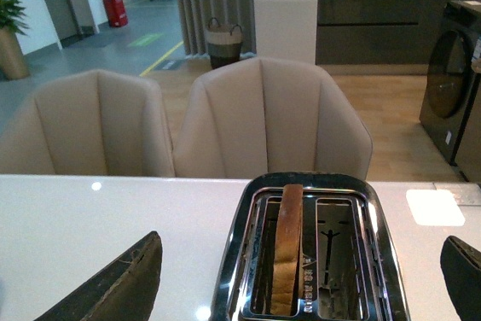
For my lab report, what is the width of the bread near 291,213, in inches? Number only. 0.8
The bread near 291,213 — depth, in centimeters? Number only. 30.0
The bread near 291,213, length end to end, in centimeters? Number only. 12.0
